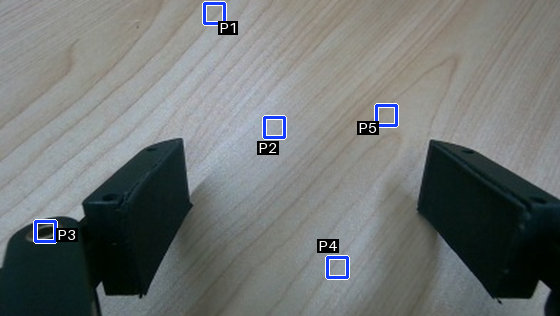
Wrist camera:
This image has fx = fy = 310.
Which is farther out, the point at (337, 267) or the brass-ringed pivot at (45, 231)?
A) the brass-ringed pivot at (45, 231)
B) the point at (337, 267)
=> B
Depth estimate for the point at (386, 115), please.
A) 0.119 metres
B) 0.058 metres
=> A
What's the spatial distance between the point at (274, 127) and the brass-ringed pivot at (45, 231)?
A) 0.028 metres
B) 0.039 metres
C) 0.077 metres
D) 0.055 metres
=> C
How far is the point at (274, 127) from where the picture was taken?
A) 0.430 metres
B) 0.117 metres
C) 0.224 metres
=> B
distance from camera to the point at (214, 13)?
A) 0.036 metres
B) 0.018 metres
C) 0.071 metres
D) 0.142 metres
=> D
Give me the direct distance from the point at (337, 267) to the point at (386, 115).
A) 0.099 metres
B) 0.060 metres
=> B
